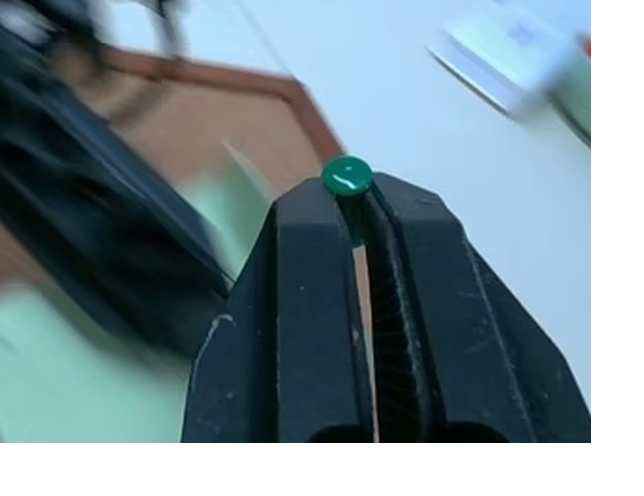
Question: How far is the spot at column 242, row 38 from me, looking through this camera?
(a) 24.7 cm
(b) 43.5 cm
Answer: (b) 43.5 cm

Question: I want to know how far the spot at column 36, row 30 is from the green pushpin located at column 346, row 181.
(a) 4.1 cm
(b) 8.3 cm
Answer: (b) 8.3 cm

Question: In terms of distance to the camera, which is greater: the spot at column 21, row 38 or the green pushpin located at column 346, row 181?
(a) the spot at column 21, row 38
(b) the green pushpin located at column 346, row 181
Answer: (a) the spot at column 21, row 38

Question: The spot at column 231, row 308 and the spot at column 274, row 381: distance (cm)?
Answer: 1.1 cm

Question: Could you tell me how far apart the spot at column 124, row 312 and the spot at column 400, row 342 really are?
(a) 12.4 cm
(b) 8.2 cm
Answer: (b) 8.2 cm

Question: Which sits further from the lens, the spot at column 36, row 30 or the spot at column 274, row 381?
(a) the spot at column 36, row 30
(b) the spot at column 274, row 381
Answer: (a) the spot at column 36, row 30

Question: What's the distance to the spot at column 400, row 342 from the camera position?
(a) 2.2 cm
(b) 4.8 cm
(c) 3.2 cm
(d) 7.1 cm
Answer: (d) 7.1 cm

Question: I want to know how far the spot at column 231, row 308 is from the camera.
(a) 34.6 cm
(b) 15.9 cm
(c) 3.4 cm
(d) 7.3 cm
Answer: (d) 7.3 cm

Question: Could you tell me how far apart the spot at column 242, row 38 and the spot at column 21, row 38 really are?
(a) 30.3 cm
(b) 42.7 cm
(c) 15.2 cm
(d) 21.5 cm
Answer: (a) 30.3 cm

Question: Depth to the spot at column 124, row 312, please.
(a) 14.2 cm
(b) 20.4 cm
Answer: (a) 14.2 cm

